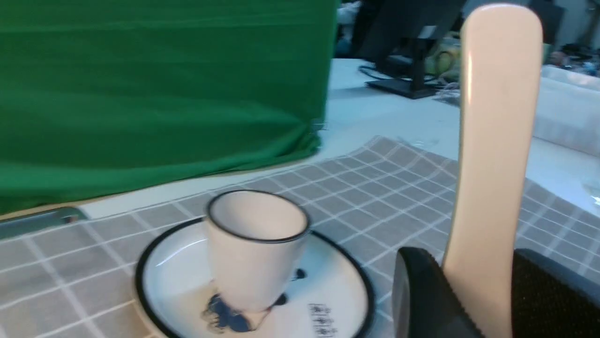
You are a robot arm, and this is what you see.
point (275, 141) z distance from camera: 63 centimeters.
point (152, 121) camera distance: 46 centimeters.
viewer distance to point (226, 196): 32 centimeters.
